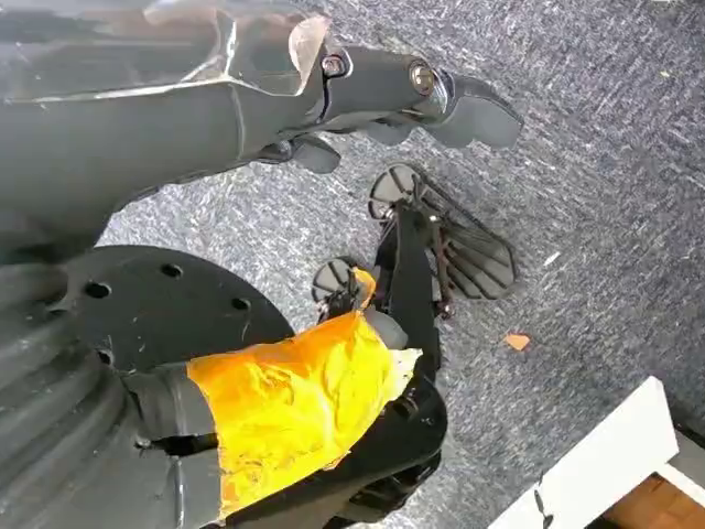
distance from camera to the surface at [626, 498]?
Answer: ~54.1 cm
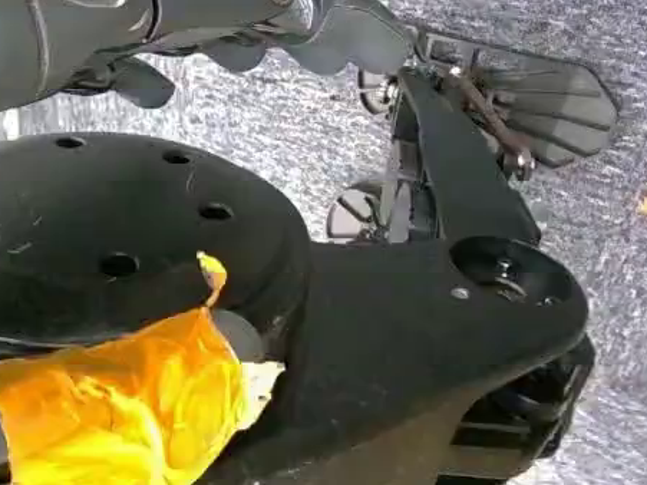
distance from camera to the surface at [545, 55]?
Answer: ~50.2 cm
